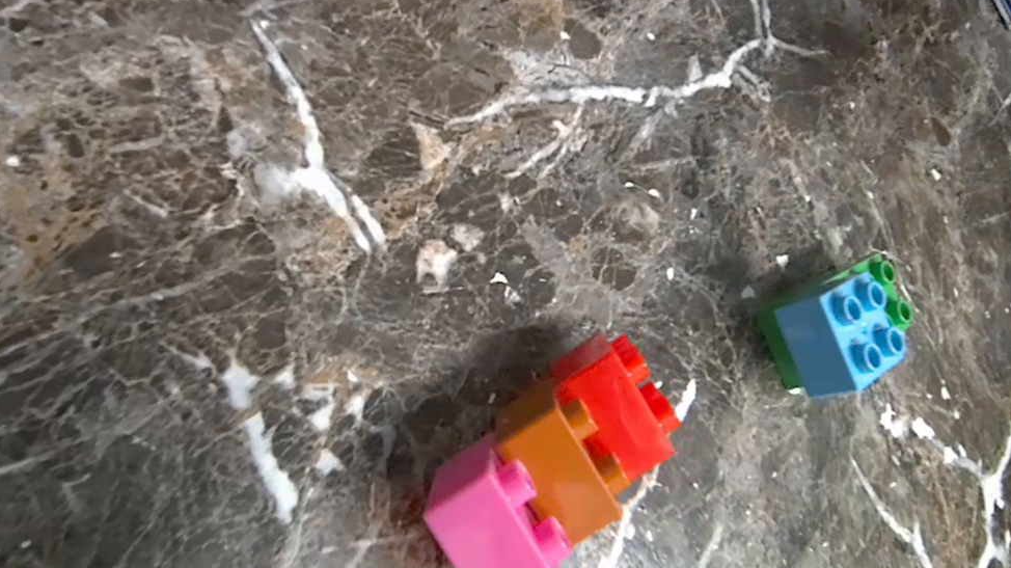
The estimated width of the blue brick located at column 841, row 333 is 0.039 meters.
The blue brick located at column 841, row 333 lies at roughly 0.236 meters from the camera.
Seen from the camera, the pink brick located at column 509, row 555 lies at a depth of 0.164 meters.
